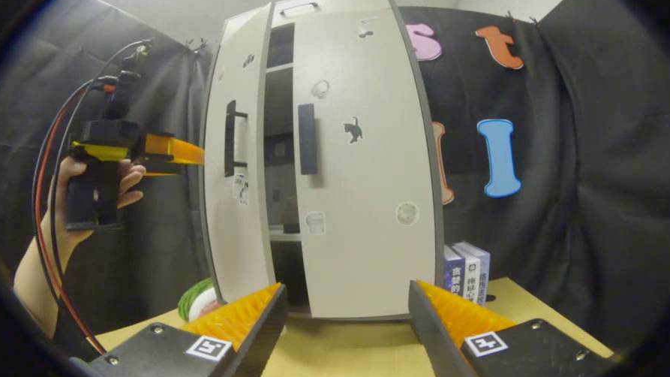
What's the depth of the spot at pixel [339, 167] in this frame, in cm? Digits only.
44.1

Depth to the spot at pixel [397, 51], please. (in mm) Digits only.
430

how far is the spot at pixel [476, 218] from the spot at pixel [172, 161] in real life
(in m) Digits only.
0.896

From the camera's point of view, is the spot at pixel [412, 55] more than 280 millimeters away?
yep

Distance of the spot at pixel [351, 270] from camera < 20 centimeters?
nope

